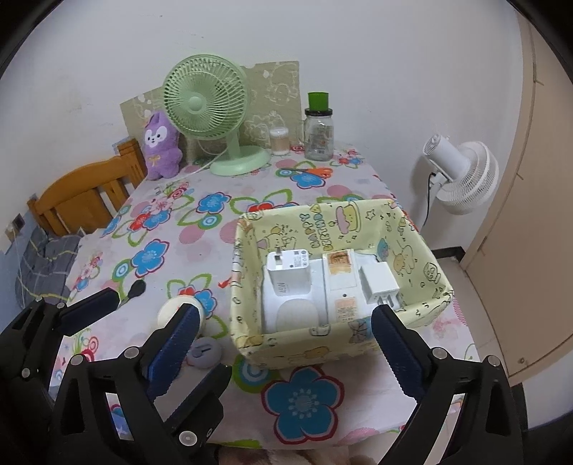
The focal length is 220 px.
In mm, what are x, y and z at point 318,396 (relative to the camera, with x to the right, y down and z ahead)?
(35, 158, 189)

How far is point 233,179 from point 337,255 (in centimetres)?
35.9

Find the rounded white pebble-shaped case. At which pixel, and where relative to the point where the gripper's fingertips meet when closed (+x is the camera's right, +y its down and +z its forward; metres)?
[297, 317], offset (0.013, 0.042, 0.103)

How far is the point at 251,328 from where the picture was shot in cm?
17.7

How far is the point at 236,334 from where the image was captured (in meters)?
0.150

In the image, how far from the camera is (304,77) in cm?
50.4

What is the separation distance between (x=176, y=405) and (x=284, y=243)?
24.5cm

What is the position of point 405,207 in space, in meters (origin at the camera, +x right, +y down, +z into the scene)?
(0.528, -0.166, 0.851)

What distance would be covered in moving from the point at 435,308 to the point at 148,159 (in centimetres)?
74.0

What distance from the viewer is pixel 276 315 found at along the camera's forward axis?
25.7 centimetres

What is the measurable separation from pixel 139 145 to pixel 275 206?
1.915 ft

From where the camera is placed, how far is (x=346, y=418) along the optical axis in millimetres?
167

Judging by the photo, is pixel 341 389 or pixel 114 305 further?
pixel 341 389

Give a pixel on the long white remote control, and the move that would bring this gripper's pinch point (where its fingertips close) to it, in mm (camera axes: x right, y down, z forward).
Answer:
(340, 286), offset (65, 12, 122)

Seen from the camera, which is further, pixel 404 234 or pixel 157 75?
pixel 157 75

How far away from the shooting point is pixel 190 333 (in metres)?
0.093

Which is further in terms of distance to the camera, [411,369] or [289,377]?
[289,377]

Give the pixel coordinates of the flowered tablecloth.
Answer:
(172, 229)

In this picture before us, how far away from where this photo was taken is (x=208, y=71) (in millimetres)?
320

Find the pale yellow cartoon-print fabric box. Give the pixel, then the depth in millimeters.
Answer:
[322, 343], 145 millimeters

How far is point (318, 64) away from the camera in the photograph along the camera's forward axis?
0.473m

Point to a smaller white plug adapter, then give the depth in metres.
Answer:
(380, 283), 0.245 metres
